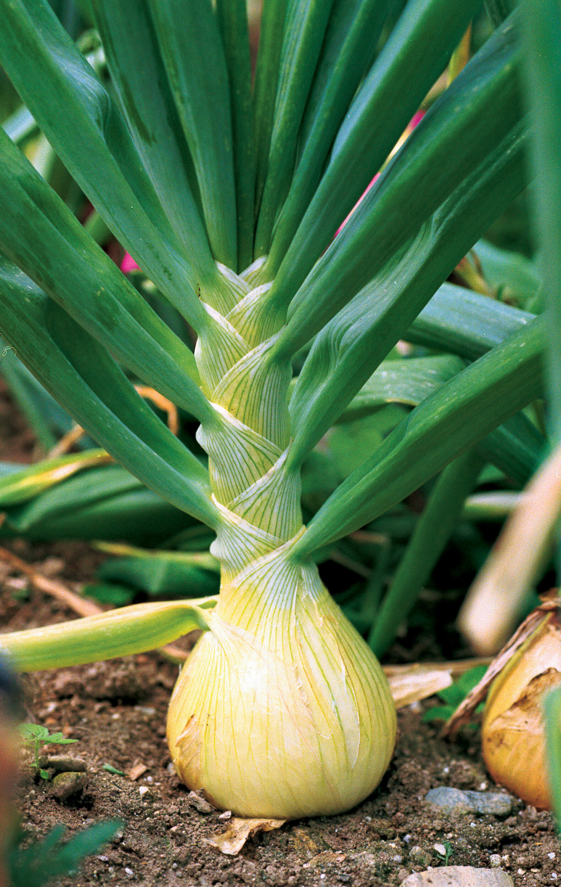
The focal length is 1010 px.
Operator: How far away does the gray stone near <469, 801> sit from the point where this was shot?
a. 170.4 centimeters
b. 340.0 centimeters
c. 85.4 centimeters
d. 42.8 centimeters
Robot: d. 42.8 centimeters
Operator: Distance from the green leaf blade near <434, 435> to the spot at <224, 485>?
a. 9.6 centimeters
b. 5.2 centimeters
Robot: a. 9.6 centimeters
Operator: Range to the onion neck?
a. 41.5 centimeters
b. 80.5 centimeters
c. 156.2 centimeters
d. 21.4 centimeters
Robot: a. 41.5 centimeters
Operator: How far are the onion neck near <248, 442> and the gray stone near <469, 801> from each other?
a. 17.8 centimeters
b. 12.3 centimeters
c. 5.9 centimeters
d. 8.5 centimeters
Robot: a. 17.8 centimeters
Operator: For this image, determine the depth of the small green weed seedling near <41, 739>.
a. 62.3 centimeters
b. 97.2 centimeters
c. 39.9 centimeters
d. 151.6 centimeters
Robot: c. 39.9 centimeters
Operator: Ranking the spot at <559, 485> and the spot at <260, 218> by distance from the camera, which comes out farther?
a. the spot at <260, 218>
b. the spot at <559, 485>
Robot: a. the spot at <260, 218>
